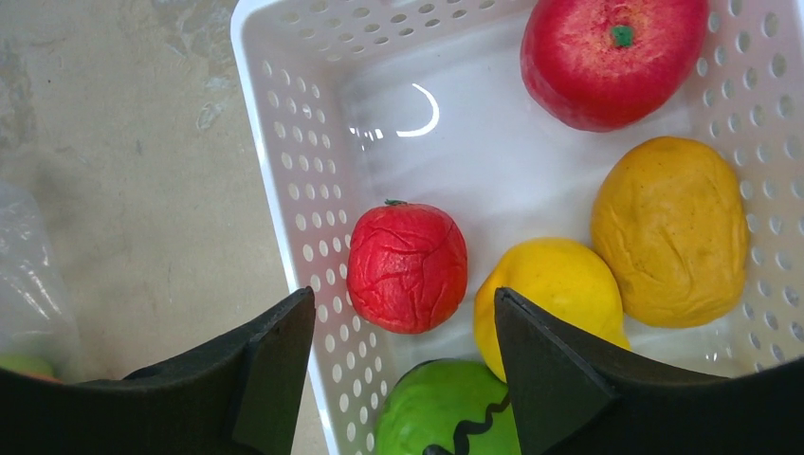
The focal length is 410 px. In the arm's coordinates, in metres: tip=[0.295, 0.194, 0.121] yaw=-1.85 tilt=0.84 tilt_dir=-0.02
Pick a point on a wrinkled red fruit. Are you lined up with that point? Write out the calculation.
Wrinkled red fruit: pixel (408, 268)
Going straight down, the gripper lands at: (430, 289)
Gap right in the image: about -0.010 m
Gap up in the image: about 0.010 m
Image right, in the arm's axes = (cos(yaw), sin(yaw)) = (cos(-1.85), sin(-1.85)) = (-0.276, -0.961)
Image up, in the arm's axes = (-sin(yaw), cos(yaw)) = (0.961, -0.276)
Move = gap right * image right + gap up * image up = -0.010 * (-0.276, -0.961) + 0.010 * (0.961, -0.276) = (0.012, 0.007) m
Goal = tip + move = (0.295, 0.194) + (0.012, 0.007) = (0.307, 0.201) m
Length of the move = sqrt(0.012^2 + 0.007^2) = 0.014 m
Lined up (within 0.02 m)? 0.014 < 0.02, so yes
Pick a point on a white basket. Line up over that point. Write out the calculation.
White basket: pixel (285, 124)
Going straight down, the gripper lands at: (430, 289)
Gap right in the image: about -0.069 m
Gap up in the image: about 0.079 m
Image right, in the arm's axes = (cos(yaw), sin(yaw)) = (cos(-1.85), sin(-1.85)) = (-0.276, -0.961)
Image up, in the arm's axes = (-sin(yaw), cos(yaw)) = (0.961, -0.276)
Move = gap right * image right + gap up * image up = -0.069 * (-0.276, -0.961) + 0.079 * (0.961, -0.276) = (0.095, 0.045) m
Goal = tip + move = (0.295, 0.194) + (0.095, 0.045) = (0.390, 0.239) m
Length of the move = sqrt(0.095^2 + 0.045^2) = 0.105 m
Lined up before moving (within 0.02 m)? 0.105 >= 0.02, so no
